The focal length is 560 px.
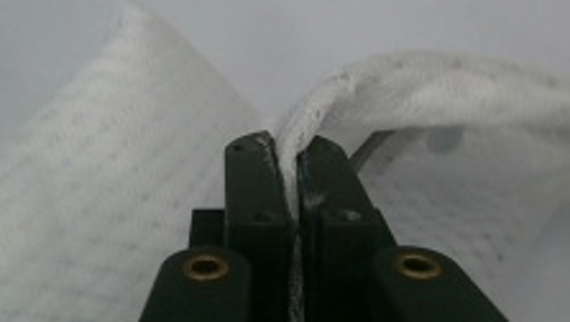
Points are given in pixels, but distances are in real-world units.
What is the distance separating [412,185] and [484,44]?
0.290 feet

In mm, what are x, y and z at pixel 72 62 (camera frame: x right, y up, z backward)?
(-107, 49, -272)

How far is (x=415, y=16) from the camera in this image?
0.26 m

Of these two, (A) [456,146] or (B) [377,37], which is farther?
(B) [377,37]

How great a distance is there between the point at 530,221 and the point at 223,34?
0.16 m

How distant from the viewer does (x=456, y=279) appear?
7.1 centimetres

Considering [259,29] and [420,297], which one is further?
[259,29]

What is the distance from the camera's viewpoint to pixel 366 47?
253 millimetres

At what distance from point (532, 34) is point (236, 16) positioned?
133 millimetres

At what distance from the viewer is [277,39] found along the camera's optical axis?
0.26m

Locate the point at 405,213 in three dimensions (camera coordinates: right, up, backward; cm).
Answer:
(4.0, -1.8, -19.1)

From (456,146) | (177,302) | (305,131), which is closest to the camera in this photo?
(177,302)

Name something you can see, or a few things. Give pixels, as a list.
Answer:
- cloth (90,241)

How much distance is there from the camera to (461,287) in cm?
7.0

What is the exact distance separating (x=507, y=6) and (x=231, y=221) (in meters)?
0.22

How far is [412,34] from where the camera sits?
0.25 metres

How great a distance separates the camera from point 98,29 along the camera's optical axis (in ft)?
0.92

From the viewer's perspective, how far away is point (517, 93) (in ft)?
0.48
